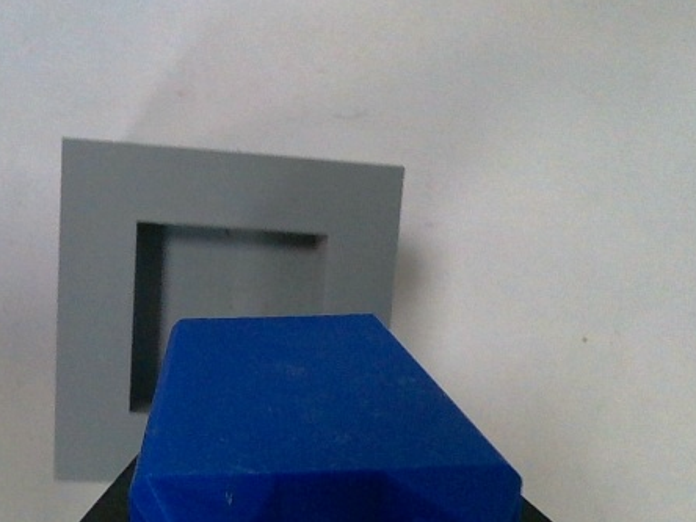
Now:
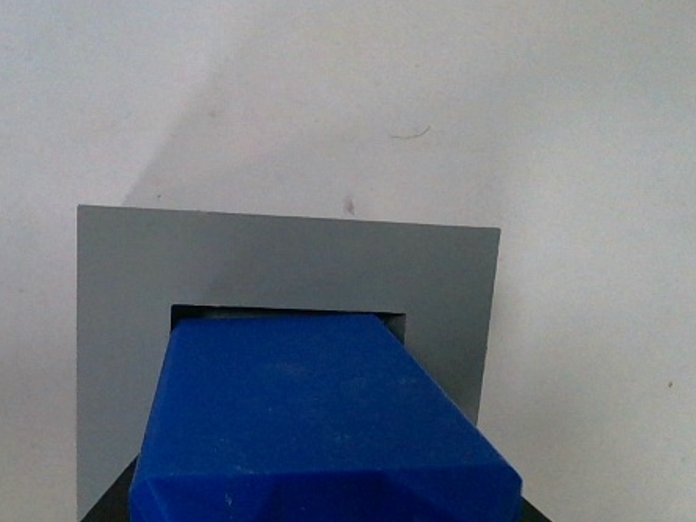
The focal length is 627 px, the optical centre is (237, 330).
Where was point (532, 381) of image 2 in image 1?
[461, 333]
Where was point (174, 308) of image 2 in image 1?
[140, 225]
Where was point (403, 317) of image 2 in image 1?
[326, 239]
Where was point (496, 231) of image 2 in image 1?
[401, 169]
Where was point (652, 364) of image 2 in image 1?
[566, 321]
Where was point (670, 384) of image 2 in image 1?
[582, 339]
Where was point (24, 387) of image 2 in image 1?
[13, 330]
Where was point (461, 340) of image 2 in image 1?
[375, 258]
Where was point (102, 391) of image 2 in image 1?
[82, 292]
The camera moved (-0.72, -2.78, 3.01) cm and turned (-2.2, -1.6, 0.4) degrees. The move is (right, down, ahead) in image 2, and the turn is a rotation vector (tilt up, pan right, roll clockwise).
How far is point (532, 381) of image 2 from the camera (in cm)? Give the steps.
Same point in image 1: (461, 333)
Lens distortion: small
Without the rotation = (461, 333) rotated by (2.2, 1.6, -0.4) degrees = (481, 307)
Parallax in y = 307 - 381 = -74 px
Pixels from centre = 307 - 330 = -23 px
Depth = (focal length * move down - pixels from centre * move ahead) / parallax = (627 * (-2.78) - (-23) * 3.01) / (-74) = (-1743.06 - (-69.23)) / (-74) = -1673.83 / (-74) = 22.6 cm
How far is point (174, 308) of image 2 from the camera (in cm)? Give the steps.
Same point in image 1: (140, 225)
Lens distortion: small
Without the rotation = (140, 225) rotated by (2.2, 1.6, -0.4) degrees = (156, 201)
Parallax in y = 201 - 308 = -107 px
Pixels from centre = 201 - 330 = -129 px
Depth = (focal length * move down - pixels from centre * move ahead) / parallax = (627 * (-2.78) - (-129) * 3.01) / (-107) = (-1743.06 - (-388.29)) / (-107) = -1354.77 / (-107) = 12.7 cm
